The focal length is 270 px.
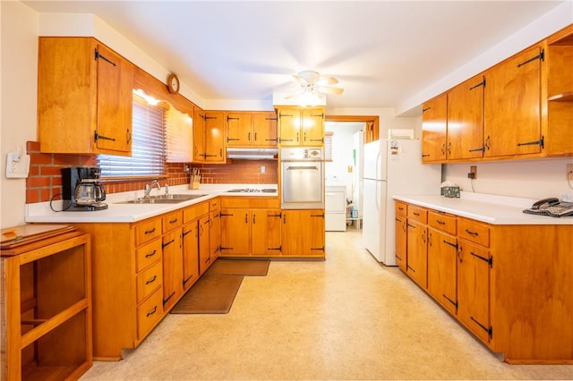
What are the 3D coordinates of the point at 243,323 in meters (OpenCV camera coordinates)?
(-0.36, 1.10, 2.20)

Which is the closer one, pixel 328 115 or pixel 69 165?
pixel 69 165

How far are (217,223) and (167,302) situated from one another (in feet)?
4.77

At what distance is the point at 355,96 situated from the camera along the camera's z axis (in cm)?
374

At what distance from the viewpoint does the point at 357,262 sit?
145 inches

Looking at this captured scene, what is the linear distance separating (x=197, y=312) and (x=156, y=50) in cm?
242

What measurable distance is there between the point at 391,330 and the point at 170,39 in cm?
299

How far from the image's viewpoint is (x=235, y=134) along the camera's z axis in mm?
4074

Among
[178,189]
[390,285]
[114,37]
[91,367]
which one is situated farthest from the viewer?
[178,189]

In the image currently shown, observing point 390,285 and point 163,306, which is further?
point 390,285

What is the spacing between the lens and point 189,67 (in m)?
2.87

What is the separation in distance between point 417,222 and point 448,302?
85 cm

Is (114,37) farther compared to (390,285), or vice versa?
(390,285)

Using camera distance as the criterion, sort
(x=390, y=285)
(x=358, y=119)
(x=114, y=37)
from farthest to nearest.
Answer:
(x=358, y=119)
(x=390, y=285)
(x=114, y=37)

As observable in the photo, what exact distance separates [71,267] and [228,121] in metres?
2.89

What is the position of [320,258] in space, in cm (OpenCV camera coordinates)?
(49, 96, 378)

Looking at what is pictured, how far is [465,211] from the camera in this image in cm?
205

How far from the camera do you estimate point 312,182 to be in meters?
3.72

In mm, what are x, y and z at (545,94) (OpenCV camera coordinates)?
(1751, -650, 1800)

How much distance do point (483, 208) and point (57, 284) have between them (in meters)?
3.13

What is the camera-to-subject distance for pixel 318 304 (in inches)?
99.1

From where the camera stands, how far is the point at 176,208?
7.69ft

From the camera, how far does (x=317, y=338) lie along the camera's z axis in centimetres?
199
